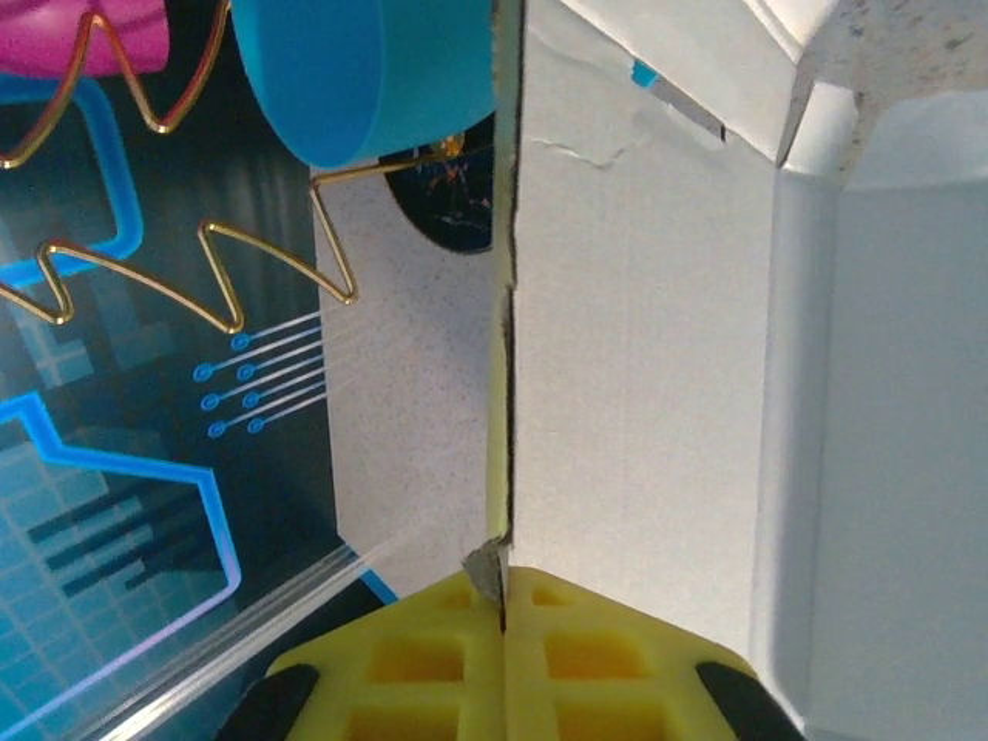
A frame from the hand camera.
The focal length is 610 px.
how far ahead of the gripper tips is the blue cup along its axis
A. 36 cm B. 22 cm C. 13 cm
C
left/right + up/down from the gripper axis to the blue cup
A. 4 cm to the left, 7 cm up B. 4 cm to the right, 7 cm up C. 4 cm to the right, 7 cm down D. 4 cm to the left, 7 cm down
A
